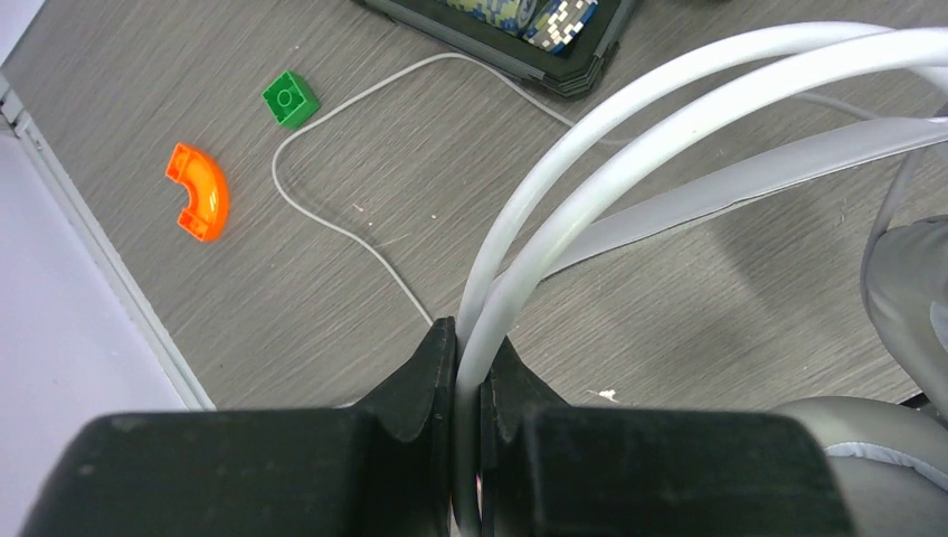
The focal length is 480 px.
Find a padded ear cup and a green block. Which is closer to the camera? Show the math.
Padded ear cup: pixel (907, 271), depth ≈ 14.4 cm
Green block: pixel (291, 100), depth ≈ 38.4 cm
Depths: 14.4 < 38.4
Answer: padded ear cup
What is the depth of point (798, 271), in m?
0.31
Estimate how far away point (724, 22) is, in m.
0.31
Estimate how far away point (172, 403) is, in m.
0.52
